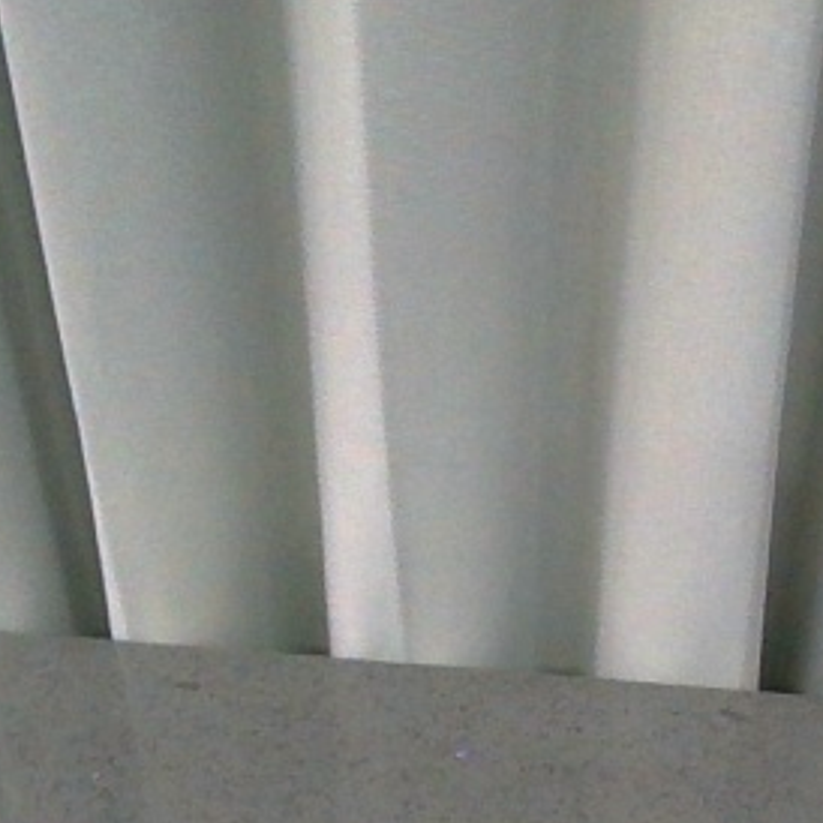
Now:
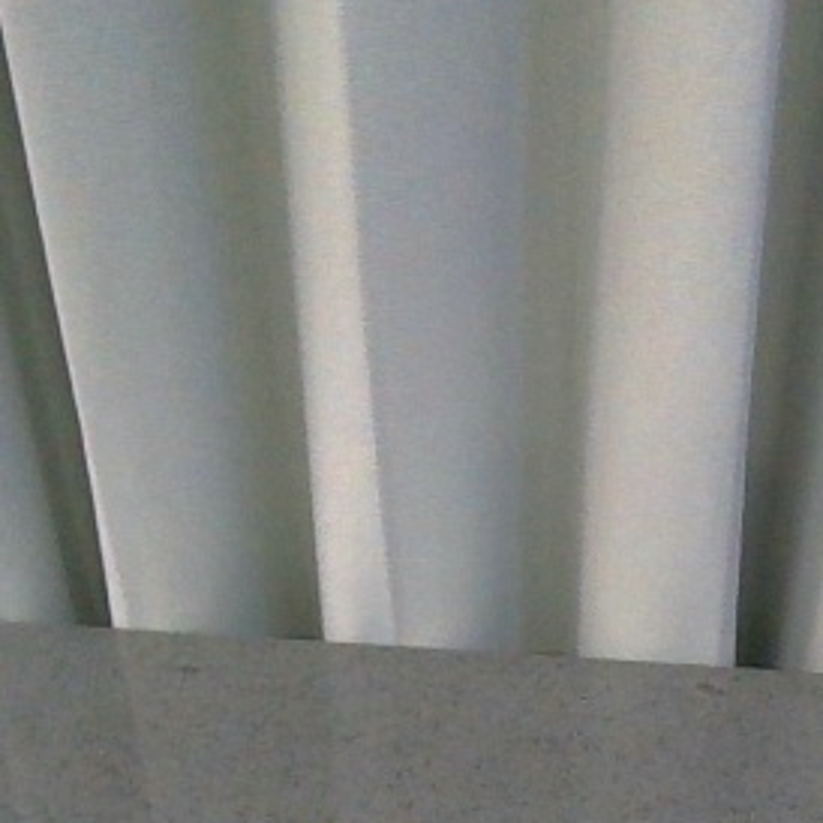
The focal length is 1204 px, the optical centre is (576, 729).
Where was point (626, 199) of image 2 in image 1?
[654, 201]
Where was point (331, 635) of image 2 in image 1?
[339, 650]
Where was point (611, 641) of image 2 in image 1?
[630, 662]
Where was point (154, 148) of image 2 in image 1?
[158, 142]
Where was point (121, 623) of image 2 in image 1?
[120, 635]
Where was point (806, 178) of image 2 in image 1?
out of view
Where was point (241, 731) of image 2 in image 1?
[243, 753]
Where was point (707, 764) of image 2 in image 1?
[730, 796]
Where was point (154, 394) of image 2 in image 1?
[156, 399]
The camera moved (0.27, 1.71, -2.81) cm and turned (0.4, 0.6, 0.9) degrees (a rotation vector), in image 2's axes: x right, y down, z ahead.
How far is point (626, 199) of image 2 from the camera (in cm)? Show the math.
Match in image 1: (654, 201)
Lens distortion: small
Without the rotation = (654, 201) rotated by (-0.4, -0.6, -0.9) degrees = (633, 210)
Parallax in y = 210 - 199 = 11 px
Pixels from centre = 210 - 729 = -519 px
Depth = (focal length * move down - pixels from centre * move ahead) / parallax = (1204 * 1.71 - (-519) * (-2.81)) / 11 = (2058.84 - 1458.39) / 11 = 600.45 / 11 = 54.6 cm
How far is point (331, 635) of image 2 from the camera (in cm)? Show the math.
Match in image 1: (339, 650)
Lens distortion: small
Without the rotation = (339, 650) rotated by (-0.4, -0.6, -0.9) degrees = (325, 662)
Parallax in y = 662 - 635 = 27 px
Pixels from centre = 662 - 729 = -67 px
Depth = (focal length * move down - pixels from centre * move ahead) / parallax = (1204 * 1.71 - (-67) * (-2.81)) / 27 = (2058.84 - 188.27) / 27 = 1870.57 / 27 = 69.3 cm
